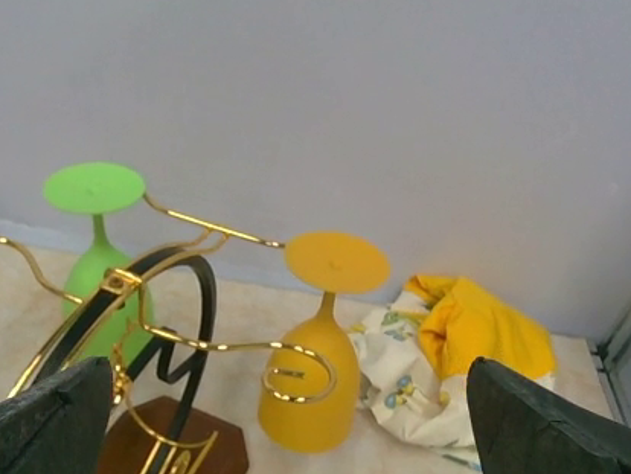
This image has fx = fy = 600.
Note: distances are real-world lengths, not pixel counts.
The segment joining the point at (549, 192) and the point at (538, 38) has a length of one hundred eighty millimetres.
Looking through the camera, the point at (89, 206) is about four hundred forty-one millimetres away.
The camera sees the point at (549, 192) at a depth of seven hundred millimetres.
